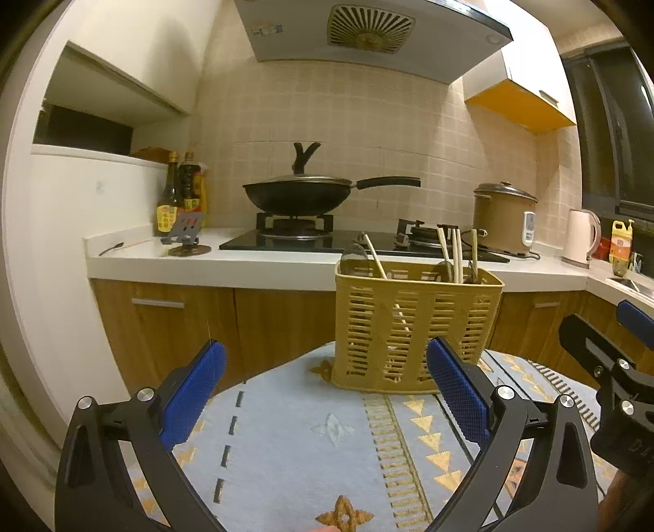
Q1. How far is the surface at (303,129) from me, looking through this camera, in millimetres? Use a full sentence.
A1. Measured from the camera, the surface at (303,129) is 887 millimetres away.

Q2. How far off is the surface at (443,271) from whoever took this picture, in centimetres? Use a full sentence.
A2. The distance from the camera to the surface at (443,271) is 29 centimetres.

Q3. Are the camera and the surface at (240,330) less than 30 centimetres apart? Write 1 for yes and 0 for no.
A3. 0

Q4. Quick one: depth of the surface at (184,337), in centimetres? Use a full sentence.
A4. The camera sees the surface at (184,337) at a depth of 46 centimetres.

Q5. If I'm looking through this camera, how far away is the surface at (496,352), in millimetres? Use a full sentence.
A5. The distance between the lens and the surface at (496,352) is 328 millimetres.

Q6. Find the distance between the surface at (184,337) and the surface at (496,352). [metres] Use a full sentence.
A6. The direct distance between the surface at (184,337) and the surface at (496,352) works out to 0.59 metres.

